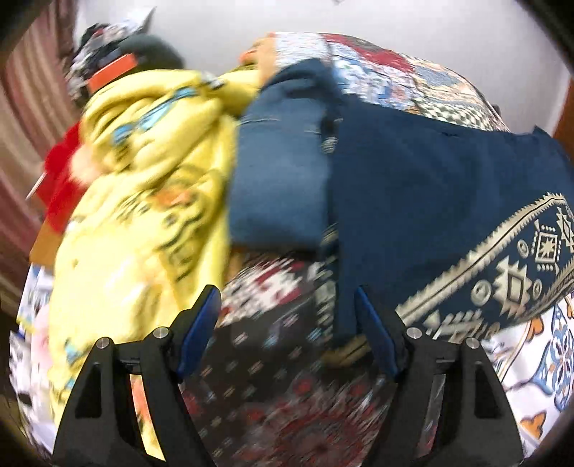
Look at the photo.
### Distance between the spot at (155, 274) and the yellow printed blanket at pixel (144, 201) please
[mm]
71 mm

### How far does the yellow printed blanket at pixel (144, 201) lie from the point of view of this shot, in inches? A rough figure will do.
6 in

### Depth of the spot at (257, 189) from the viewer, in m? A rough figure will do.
0.17 m

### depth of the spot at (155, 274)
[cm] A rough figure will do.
14 cm

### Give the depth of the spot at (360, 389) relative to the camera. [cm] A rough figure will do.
10 cm

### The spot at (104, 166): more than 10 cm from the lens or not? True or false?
True

